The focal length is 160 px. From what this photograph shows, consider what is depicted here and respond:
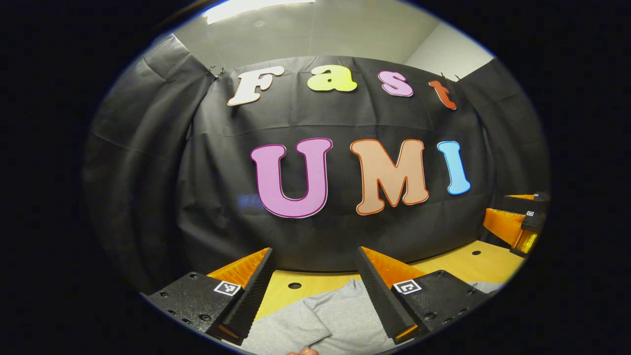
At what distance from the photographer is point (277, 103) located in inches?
23.78

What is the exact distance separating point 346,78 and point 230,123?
0.590 meters

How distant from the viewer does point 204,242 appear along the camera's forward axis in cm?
51.2

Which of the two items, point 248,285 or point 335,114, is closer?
point 248,285

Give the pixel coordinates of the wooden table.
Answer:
(473,264)

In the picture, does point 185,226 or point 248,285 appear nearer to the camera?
point 248,285

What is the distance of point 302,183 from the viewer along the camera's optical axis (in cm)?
56.8

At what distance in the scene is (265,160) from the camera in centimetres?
58.0

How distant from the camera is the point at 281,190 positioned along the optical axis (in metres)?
0.571

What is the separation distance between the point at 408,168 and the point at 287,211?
49.9 centimetres

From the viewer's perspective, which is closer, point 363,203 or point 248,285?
point 248,285

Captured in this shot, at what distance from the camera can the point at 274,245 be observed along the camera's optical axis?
566mm

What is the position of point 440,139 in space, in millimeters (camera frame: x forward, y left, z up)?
(532, -571, 207)

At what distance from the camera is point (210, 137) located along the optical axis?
22.90 inches

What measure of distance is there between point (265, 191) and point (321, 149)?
10.66 inches

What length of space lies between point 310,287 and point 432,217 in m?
0.573

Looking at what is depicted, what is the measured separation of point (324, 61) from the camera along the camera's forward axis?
0.613m

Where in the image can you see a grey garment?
(320,320)

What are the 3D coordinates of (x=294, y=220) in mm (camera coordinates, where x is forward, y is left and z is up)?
(561, 80, -172)

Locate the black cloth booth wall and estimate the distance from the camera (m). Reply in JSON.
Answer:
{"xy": [315, 236], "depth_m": 0.553}
